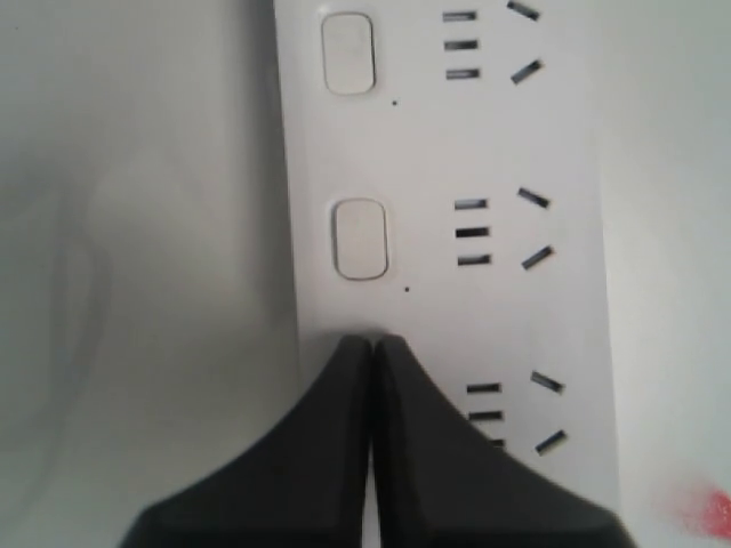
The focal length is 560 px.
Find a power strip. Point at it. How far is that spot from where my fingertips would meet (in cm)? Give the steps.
Where the fingertips would meet: at (371, 408), depth ~ 12.0 cm
Power strip: at (440, 114), depth ~ 12.4 cm
Forward = object depth - fingertip depth = 12.4 - 12.0 = 0.4 cm
Right of the fingertips ~ 1.5 cm
Down from the fingertips ~ -6.4 cm
Distance = sqrt(forward**2 + right**2 + down**2) = sqrt(0.4**2 + 1.5**2 + (-6.4)**2) = 6.6 cm
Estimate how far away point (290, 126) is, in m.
0.12
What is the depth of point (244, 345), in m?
0.15
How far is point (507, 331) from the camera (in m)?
0.12
